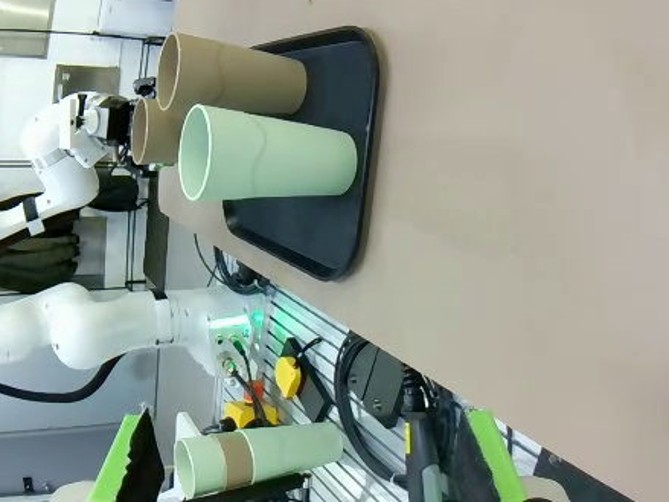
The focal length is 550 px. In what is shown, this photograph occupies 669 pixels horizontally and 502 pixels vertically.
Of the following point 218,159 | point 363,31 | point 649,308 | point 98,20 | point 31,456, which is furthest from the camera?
point 31,456

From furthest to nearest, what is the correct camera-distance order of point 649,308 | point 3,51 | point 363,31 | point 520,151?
point 3,51 → point 363,31 → point 520,151 → point 649,308

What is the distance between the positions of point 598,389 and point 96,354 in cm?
85.7

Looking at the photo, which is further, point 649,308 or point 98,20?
point 98,20

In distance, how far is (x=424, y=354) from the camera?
46.4cm

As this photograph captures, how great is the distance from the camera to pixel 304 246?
63.0 centimetres

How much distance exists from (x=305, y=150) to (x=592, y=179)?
0.872 feet

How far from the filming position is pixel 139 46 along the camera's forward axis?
401.9 cm

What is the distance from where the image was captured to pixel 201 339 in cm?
102.3

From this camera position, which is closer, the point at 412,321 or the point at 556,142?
the point at 556,142

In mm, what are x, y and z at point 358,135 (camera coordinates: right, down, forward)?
(25, -115, 538)

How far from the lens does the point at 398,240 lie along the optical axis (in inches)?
19.45

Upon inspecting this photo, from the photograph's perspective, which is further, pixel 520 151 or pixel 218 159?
pixel 218 159

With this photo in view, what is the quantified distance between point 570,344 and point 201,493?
559 millimetres

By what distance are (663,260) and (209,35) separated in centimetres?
82.4

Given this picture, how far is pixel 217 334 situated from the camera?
1030 millimetres

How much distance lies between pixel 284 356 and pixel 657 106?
0.76 meters

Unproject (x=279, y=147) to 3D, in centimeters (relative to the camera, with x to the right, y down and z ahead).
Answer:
(-4.8, -9.3, 48.5)

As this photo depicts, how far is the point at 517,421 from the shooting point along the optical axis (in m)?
0.38

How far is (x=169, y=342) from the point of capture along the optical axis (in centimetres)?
100.8

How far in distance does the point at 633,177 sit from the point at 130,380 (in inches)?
195.12

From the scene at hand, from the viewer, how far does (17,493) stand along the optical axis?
4222 millimetres

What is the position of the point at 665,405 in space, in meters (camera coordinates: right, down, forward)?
(0.201, 0.089, 0.282)
